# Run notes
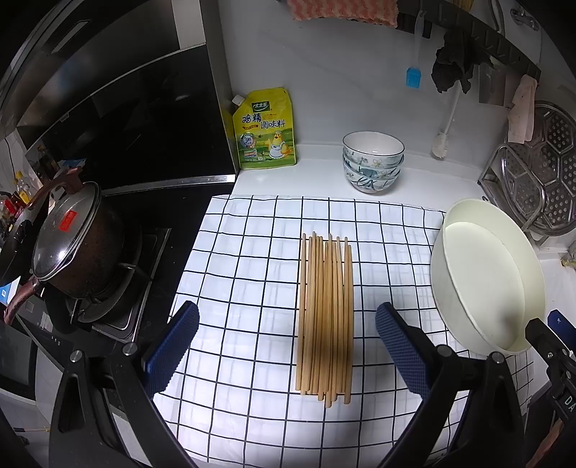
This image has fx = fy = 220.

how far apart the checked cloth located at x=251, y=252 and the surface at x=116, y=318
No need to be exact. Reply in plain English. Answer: 27 centimetres or so.
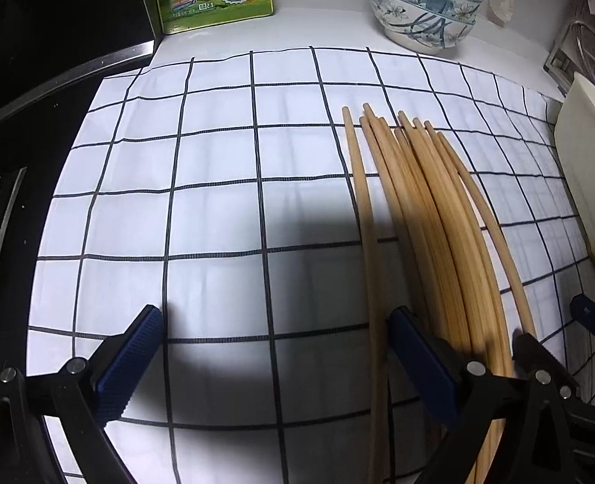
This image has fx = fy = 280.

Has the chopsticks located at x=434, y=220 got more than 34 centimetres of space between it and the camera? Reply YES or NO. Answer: NO.
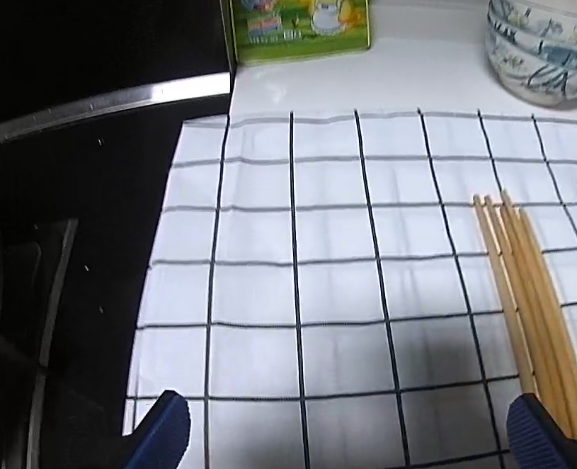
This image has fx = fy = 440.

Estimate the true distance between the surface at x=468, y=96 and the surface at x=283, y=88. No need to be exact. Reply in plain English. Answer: Looks like 16 centimetres.
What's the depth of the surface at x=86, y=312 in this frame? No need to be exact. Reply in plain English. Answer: Its depth is about 24 centimetres.
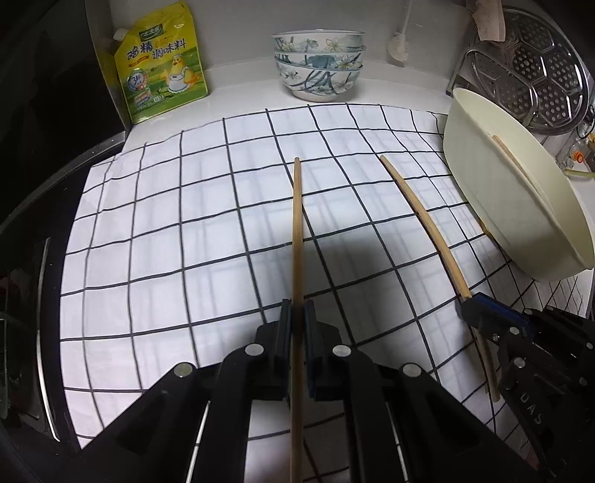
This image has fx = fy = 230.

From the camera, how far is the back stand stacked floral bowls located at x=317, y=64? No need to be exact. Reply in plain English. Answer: Approximately 19 centimetres.
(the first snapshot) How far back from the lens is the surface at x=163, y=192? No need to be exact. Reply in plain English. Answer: It's about 46 centimetres away.
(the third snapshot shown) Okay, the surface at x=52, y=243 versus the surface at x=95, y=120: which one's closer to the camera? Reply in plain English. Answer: The nearer one is the surface at x=52, y=243.
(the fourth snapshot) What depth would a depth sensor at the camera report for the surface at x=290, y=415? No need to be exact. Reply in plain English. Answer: Around 10 centimetres.
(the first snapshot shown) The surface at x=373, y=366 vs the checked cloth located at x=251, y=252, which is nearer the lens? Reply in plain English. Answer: Should be the surface at x=373, y=366.
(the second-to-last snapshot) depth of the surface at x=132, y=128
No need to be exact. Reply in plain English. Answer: Maybe 35 centimetres.
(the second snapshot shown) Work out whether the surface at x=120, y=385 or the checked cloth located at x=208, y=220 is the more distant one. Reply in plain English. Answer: Probably the checked cloth located at x=208, y=220.
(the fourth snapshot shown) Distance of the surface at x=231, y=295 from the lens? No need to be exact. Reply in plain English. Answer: Depth: 14 centimetres.
